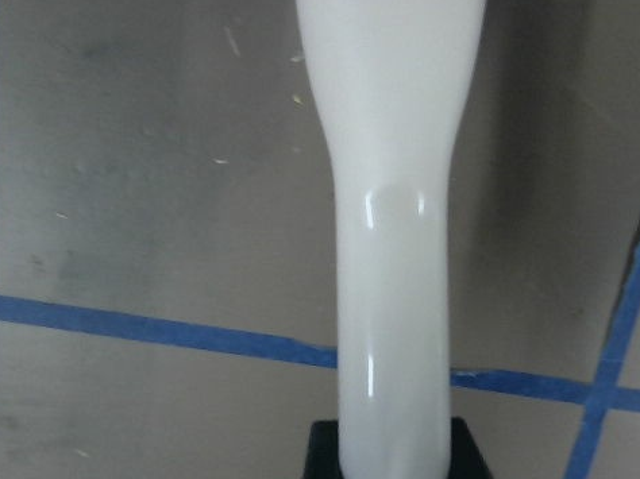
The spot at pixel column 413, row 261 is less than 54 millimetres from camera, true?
no
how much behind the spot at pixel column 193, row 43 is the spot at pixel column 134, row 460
approximately 45 millimetres
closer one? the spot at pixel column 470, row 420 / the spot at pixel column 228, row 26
the spot at pixel column 228, row 26
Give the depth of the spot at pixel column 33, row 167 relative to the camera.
approximately 216 millimetres
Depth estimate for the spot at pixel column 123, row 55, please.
approximately 205 millimetres
